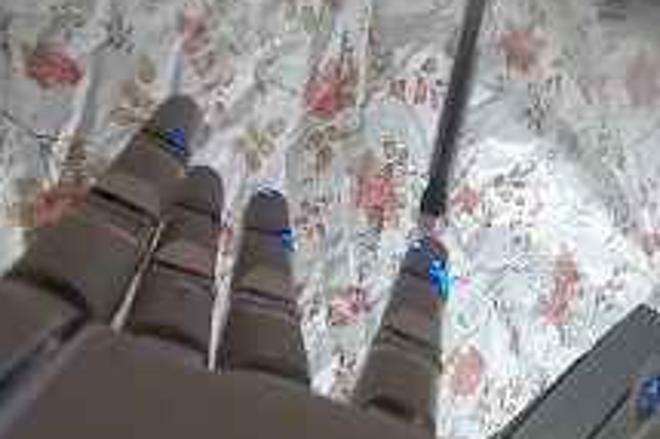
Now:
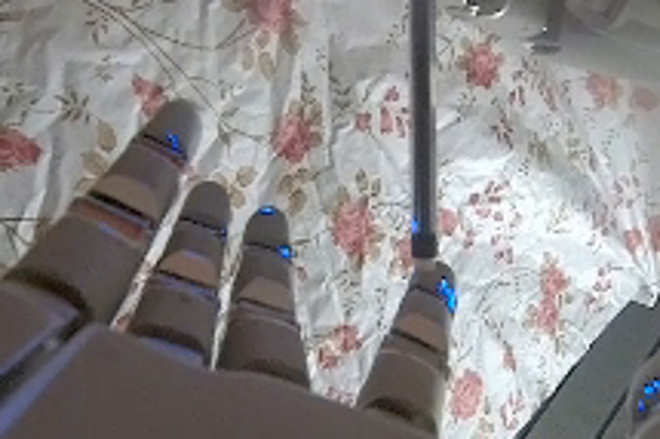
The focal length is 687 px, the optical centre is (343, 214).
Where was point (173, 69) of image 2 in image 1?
[217, 10]
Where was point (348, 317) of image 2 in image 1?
[361, 280]
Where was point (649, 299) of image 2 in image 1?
out of view
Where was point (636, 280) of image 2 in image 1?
[650, 285]
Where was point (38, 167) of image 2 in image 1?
[77, 89]
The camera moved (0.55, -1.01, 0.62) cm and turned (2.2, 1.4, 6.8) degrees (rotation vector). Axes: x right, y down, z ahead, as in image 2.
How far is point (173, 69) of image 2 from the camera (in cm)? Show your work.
In image 1: (217, 10)
Lens distortion: small, but non-square pixels can throw off triangulation
Depth ≈ 63.1 cm
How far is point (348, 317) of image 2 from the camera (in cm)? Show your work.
In image 1: (361, 280)
Lens distortion: small, but non-square pixels can throw off triangulation
Depth ≈ 76.3 cm
